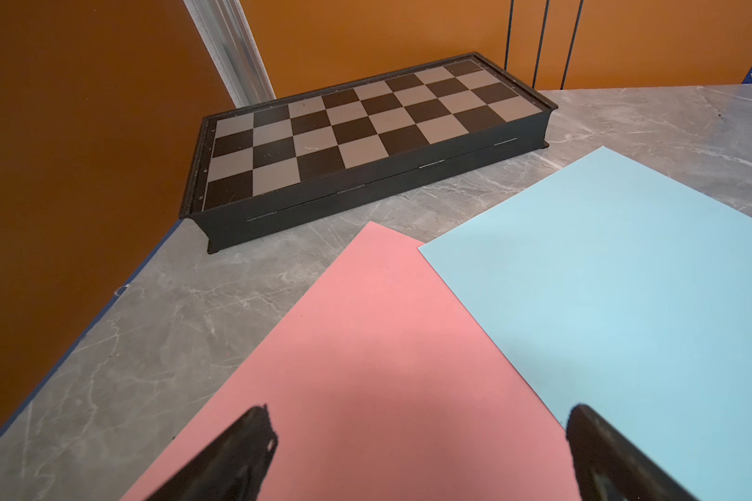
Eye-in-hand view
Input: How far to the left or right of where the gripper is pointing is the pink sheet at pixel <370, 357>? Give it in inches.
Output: Left by 1.1 in.
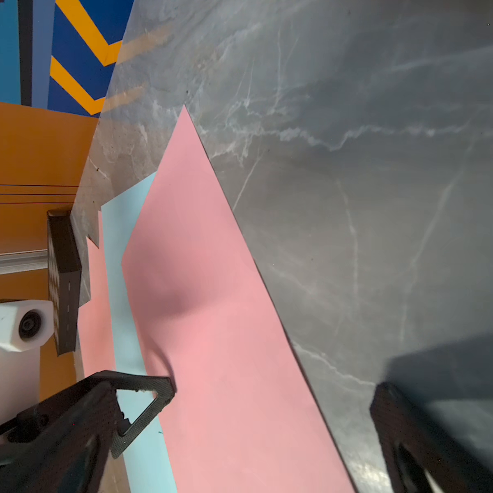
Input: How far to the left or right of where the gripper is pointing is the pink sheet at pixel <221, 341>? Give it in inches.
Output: Left by 0.6 in.
